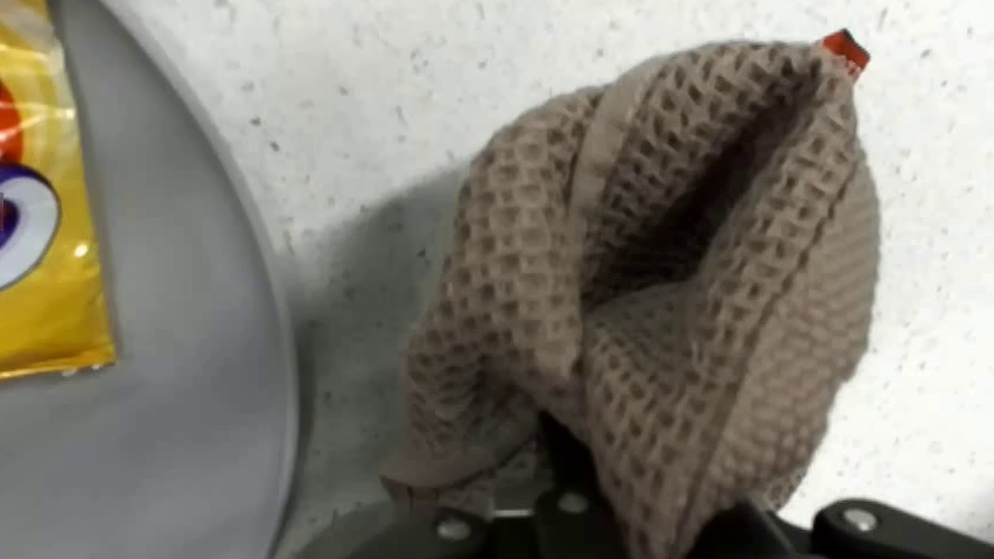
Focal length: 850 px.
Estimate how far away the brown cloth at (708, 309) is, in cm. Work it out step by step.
Actual span ≈ 6.4 cm
Edge pixels: (456, 213), (854, 365)
Span in the image = √((854 - 456)² + (365 - 213)²) = 426 px
Depth = focal length · actual span / span in the image = 850 · 6.4 / 426 = 12.8 cm
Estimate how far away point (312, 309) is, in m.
0.216
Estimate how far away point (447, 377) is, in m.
0.148
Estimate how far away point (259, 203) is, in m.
0.200
